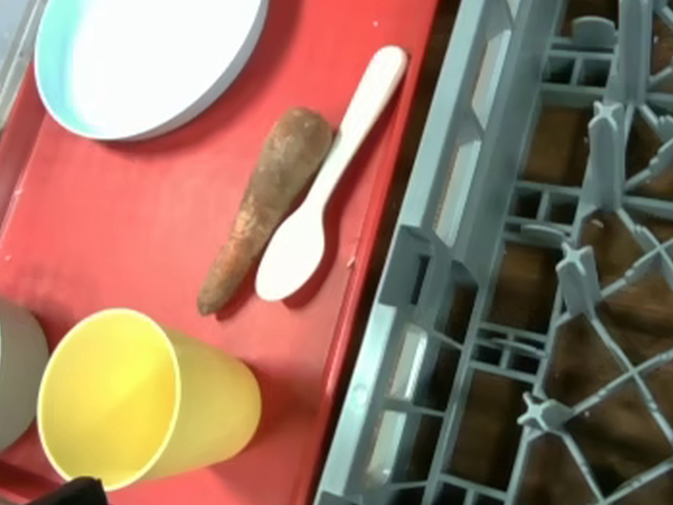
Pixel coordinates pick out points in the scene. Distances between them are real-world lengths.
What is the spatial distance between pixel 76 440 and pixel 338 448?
148mm

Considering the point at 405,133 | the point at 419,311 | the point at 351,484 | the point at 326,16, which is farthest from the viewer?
the point at 326,16

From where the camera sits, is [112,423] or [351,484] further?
[112,423]

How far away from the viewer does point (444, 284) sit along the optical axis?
0.251 m

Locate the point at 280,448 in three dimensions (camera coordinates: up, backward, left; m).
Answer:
(-0.101, -0.322, 0.028)

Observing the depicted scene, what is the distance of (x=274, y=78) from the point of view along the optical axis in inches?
15.61

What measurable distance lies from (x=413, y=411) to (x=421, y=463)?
0.047 metres

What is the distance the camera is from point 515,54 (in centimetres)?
27.4

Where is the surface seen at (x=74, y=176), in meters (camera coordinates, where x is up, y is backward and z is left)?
(0.051, -0.446, 0.175)

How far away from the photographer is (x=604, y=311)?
269 mm

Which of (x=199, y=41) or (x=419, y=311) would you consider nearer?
(x=419, y=311)

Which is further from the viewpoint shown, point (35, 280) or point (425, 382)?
point (35, 280)

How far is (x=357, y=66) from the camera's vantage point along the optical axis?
0.373m

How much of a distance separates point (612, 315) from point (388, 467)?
4.81 inches

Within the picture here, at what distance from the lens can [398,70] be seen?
0.352 metres

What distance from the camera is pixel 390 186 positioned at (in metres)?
0.329

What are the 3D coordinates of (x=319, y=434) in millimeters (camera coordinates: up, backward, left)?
(-89, -303, 8)

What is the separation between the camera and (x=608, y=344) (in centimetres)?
25.7

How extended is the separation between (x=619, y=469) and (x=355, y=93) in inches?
9.36

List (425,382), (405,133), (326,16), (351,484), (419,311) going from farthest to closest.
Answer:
(326,16)
(405,133)
(425,382)
(419,311)
(351,484)

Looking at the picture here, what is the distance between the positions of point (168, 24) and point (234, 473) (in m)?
0.298

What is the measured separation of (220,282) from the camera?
1.142 ft

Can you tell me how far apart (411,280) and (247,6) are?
259mm
